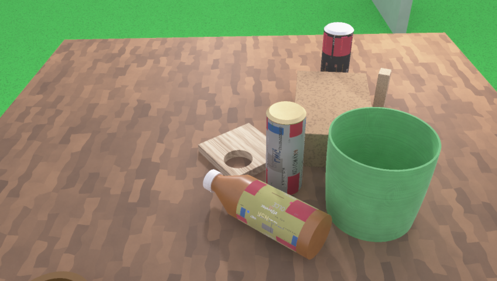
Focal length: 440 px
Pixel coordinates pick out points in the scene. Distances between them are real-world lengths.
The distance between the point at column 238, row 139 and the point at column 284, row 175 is 5.7 inches.
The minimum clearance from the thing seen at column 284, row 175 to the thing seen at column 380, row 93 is 9.7 inches.
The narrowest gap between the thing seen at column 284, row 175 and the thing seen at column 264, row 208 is 0.9 inches.
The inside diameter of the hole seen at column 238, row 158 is 1.8 inches.
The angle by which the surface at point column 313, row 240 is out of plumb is 1 degree.
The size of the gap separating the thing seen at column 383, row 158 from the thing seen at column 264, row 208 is 0.7 inches.
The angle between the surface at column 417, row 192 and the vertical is 2 degrees.
